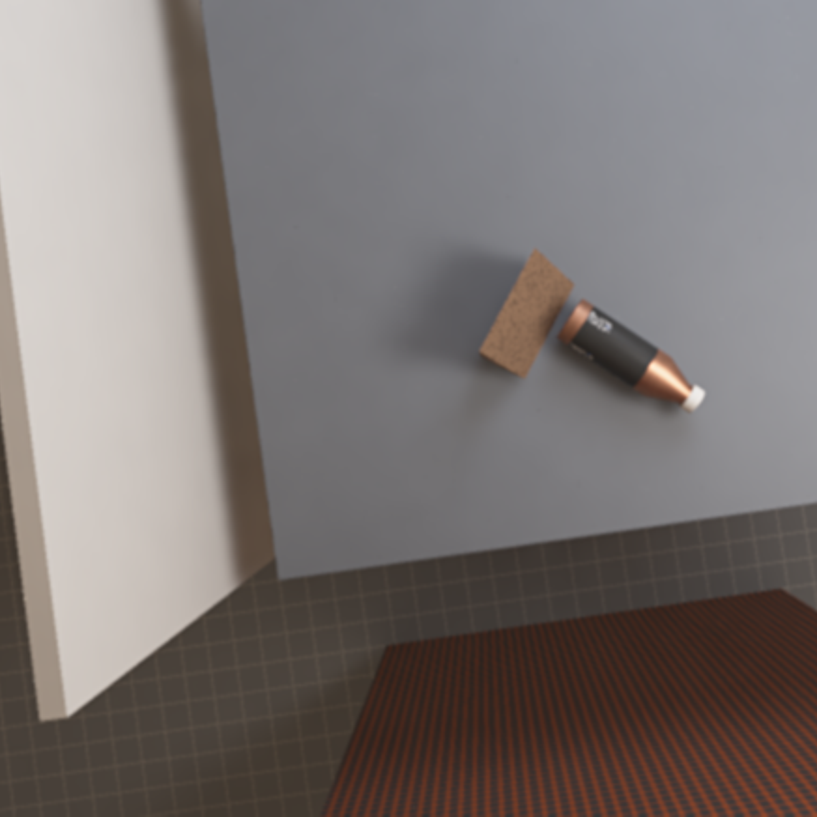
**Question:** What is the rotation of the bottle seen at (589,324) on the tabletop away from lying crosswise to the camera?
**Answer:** 34°

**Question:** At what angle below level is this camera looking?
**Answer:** 86°

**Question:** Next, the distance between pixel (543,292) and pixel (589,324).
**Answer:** 6 cm

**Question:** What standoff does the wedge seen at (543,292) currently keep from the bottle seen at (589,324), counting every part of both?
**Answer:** 1 cm

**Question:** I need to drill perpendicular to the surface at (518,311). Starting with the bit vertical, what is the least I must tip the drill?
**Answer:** 59°

